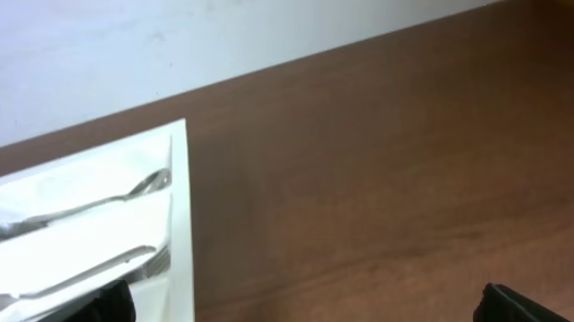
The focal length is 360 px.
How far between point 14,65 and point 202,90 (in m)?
0.266

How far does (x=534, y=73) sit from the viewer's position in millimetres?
449

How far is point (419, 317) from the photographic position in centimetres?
26.0

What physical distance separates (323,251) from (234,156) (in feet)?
0.613

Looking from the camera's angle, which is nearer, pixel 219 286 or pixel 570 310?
pixel 570 310

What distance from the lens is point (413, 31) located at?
0.606 m

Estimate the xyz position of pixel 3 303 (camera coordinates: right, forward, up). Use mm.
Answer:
(-262, 342, -133)

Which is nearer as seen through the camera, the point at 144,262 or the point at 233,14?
the point at 144,262

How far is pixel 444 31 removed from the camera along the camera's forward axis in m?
0.582

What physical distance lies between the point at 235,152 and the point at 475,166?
0.279m

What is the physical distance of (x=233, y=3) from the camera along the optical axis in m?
0.546

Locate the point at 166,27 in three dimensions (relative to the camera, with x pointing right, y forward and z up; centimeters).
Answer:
(-17.9, 55.0, 20.1)

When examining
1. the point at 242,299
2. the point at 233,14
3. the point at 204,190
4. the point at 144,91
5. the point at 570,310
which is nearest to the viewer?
the point at 570,310

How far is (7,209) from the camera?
1.451 ft

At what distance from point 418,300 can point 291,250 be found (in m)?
0.117

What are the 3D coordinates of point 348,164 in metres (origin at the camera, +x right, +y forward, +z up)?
(0.069, 0.399, -0.004)

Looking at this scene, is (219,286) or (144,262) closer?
(219,286)

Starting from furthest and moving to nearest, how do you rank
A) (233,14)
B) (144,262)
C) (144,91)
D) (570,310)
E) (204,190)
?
(144,91) → (233,14) → (204,190) → (144,262) → (570,310)

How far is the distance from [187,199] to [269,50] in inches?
13.74

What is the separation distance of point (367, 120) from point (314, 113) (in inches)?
2.96

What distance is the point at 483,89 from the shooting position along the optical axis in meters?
0.447

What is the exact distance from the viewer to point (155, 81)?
0.597 meters

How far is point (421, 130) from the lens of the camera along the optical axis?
0.415m
